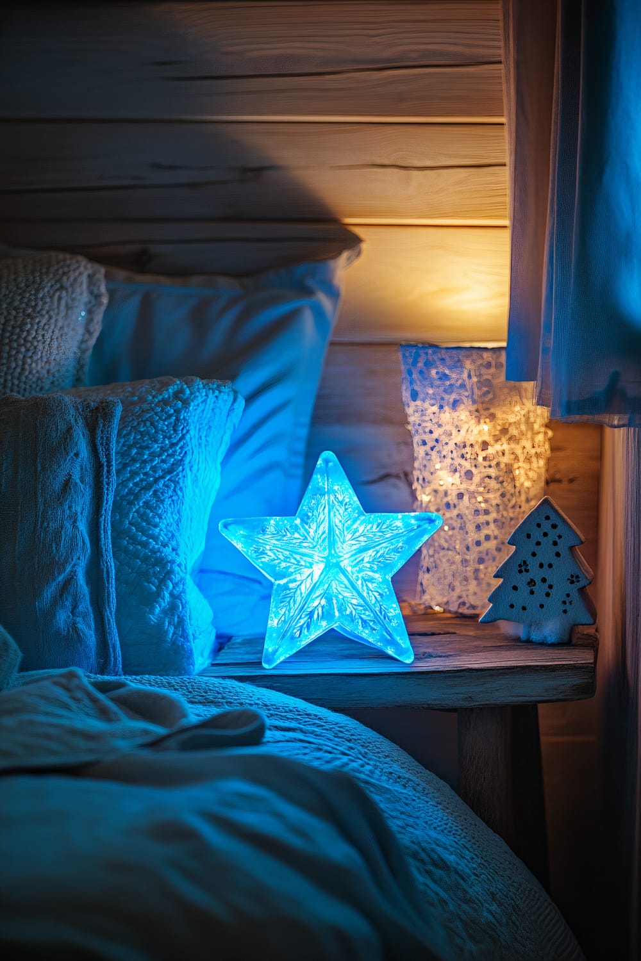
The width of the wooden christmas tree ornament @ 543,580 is 10.5 cm.
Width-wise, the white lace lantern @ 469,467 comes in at 15.5 cm.
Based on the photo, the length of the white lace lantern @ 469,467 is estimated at 32.2 cm.
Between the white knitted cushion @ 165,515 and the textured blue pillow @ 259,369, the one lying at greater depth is the textured blue pillow.
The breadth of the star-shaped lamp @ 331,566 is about 21.5 cm.
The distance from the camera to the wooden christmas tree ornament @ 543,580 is 115.7 cm.
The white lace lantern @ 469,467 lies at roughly 125.4 cm from the camera.
